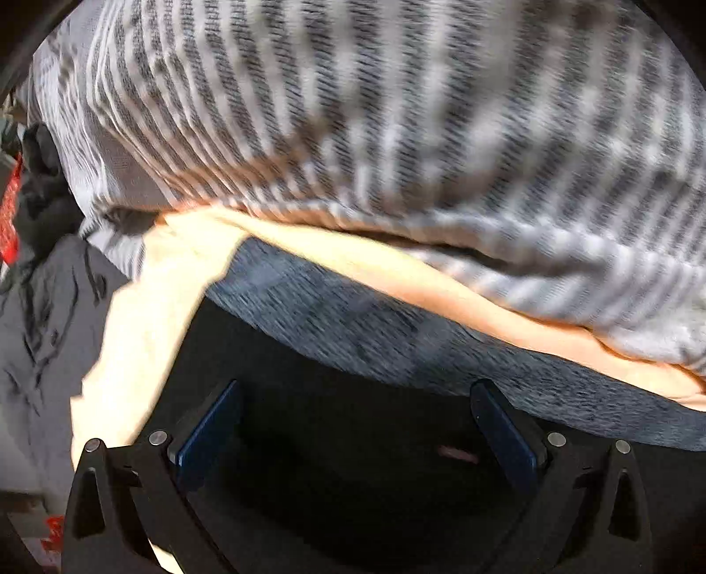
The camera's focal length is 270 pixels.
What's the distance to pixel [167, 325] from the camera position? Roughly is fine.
14cm
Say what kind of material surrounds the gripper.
Layers of soft, rumpled fabric
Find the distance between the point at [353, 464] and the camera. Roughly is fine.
10cm
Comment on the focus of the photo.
Somewhat soft and blurry
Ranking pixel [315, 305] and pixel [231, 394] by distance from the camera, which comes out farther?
pixel [315, 305]
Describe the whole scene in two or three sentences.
A dark gripper with two blue-padded fingers reaches in from the bottom of the view toward a pile of fabrics. A black cloth with a blue-grey band lies over a pale orange cloth, and a grey and white striped fabric fills the top. At the left are more dark cloth and some bits of red.
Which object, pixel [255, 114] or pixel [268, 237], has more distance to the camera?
pixel [268, 237]
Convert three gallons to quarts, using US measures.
12 quarts
